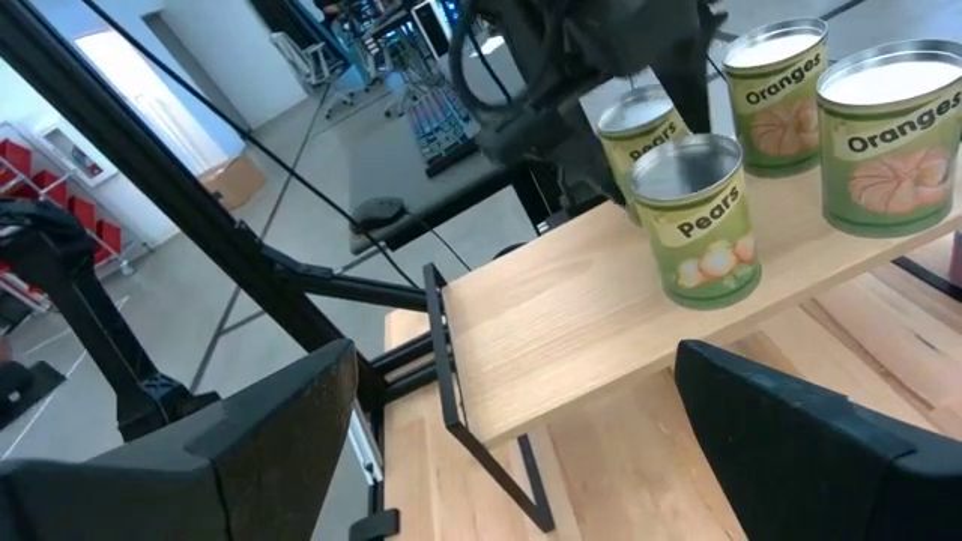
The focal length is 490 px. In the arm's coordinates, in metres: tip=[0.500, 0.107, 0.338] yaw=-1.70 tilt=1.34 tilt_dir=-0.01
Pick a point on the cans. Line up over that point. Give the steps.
Cans: pixel (695, 218)
Spot straight below the gripper: below the picture
Offset right in the picture ~ 0.077 m
Offset up in the picture ~ 0.178 m
Picture right, in the arm's axes = (cos(yaw), sin(yaw)) = (cos(-1.70), sin(-1.70)) = (-0.129, -0.992)
Picture up, in the arm's axes = (-sin(yaw), cos(yaw)) = (0.992, -0.129)
Move = offset right * picture right + offset up * picture up = 0.077 * (-0.129, -0.992) + 0.178 * (0.992, -0.129) = (0.167, -0.099) m
Target = tip + move = (0.500, 0.107) + (0.167, -0.099) = (0.667, 0.008) m
Length of the move = sqrt(0.167**2 + (-0.099)**2) = 0.194 m
Already lined up (within 0.02 m)? 0.194 >= 0.02, so no
